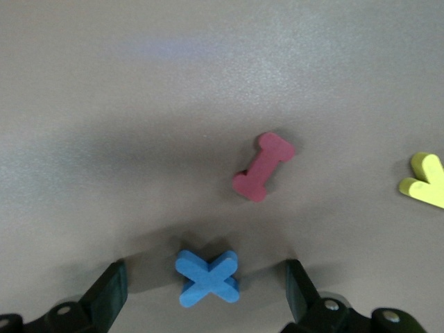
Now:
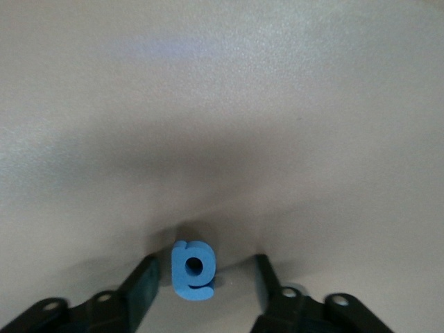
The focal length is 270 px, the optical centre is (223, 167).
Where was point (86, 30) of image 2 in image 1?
[106, 223]
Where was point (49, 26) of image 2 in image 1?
[74, 220]
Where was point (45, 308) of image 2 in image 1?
on the gripper
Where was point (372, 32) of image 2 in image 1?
[362, 228]
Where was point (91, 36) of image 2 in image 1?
[110, 228]
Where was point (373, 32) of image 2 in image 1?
[362, 228]
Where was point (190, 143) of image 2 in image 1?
[196, 313]
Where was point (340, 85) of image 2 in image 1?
[332, 269]
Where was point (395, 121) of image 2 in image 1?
[383, 298]
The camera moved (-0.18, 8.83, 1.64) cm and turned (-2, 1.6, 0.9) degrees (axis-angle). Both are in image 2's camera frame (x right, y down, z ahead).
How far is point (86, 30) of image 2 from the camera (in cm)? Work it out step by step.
Same point in image 1: (106, 223)
Lens distortion: small
Without the rotation = (106, 223) rotated by (2, -1.6, -0.9) degrees = (99, 216)
Disparity in y = 216 − 30 = 186 px
Pixels from centre = 216 − 167 = 49 px
Depth = (focal length × move down − pixels from centre × move ahead) ÷ disparity = (270 × 8.83 − 49 × 1.64) ÷ 186 = (2384.1 − 80.36) ÷ 186 = 2303.74 ÷ 186 = 12.4 cm
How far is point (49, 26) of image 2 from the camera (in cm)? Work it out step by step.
Same point in image 1: (74, 220)
Lens distortion: small
Without the rotation = (74, 220) rotated by (2, -1.6, -0.9) degrees = (66, 213)
Disparity in y = 213 − 26 = 187 px
Pixels from centre = 213 − 167 = 46 px
Depth = (focal length × move down − pixels from centre × move ahead) ÷ disparity = (270 × 8.83 − 46 × 1.64) ÷ 187 = (2384.1 − 75.44) ÷ 187 = 2308.66 ÷ 187 = 12.3 cm
